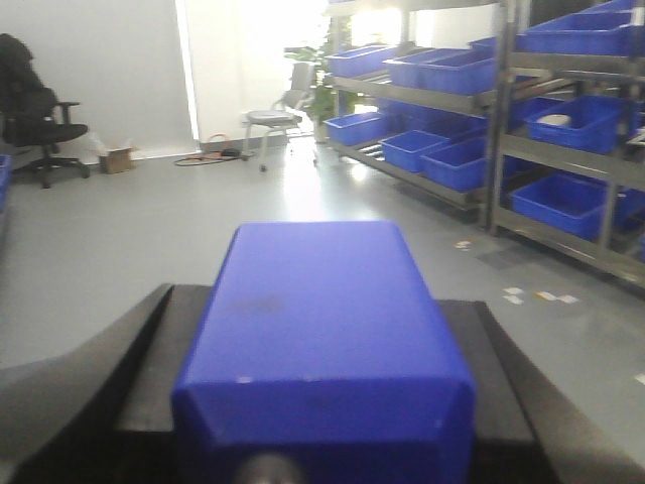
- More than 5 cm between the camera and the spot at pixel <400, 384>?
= Yes
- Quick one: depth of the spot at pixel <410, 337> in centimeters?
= 8
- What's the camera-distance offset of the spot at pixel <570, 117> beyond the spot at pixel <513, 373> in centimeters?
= 229
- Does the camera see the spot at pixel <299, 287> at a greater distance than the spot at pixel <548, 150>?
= No
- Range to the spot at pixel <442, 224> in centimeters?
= 294
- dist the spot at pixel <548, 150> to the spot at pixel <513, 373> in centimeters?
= 250
